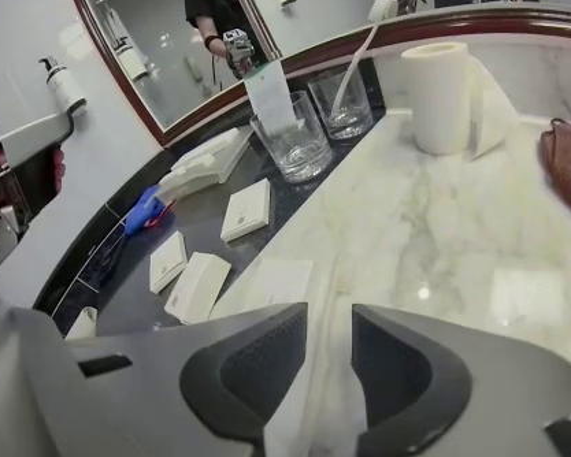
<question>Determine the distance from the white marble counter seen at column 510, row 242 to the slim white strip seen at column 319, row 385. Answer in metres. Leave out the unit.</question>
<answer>0.158</answer>
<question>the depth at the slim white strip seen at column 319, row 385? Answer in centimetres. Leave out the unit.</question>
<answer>11.4</answer>
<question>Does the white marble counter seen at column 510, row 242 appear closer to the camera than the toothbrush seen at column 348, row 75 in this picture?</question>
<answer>Yes</answer>
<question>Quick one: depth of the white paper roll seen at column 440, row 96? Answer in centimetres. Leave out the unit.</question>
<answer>12.3</answer>
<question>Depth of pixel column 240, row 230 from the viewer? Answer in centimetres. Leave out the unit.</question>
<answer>24.4</answer>
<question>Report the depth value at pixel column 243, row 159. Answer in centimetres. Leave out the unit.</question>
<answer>42.4</answer>
